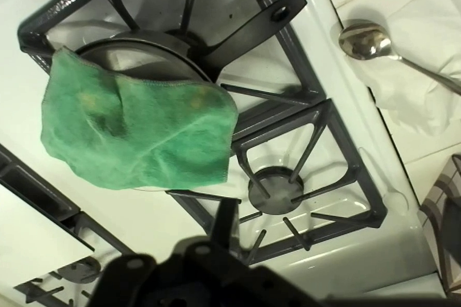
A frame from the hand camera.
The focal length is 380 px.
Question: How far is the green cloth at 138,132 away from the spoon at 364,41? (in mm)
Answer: 235 millimeters

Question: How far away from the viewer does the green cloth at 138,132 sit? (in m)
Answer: 0.327 meters

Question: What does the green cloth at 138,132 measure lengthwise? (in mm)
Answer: 177 millimeters

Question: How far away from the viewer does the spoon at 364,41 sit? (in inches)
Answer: 15.0 inches

